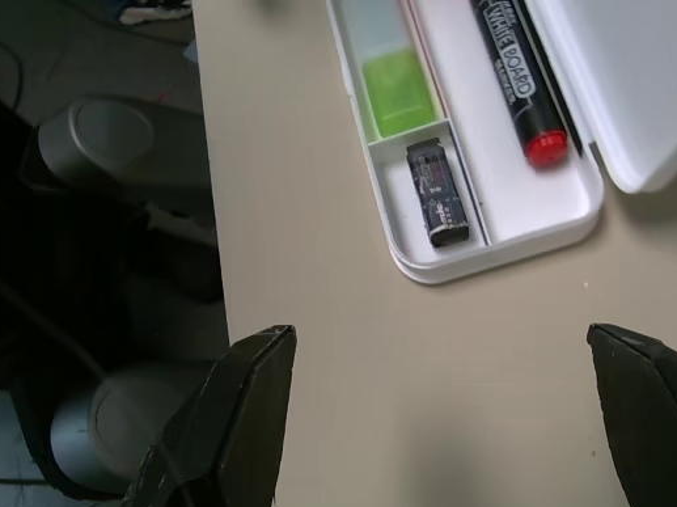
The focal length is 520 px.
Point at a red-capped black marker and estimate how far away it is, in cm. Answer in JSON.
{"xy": [538, 125], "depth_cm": 20.5}
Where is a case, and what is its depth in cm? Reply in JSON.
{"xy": [652, 72], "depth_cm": 17.1}
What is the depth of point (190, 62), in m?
1.219
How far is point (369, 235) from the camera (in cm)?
22.0
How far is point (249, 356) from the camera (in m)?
0.098
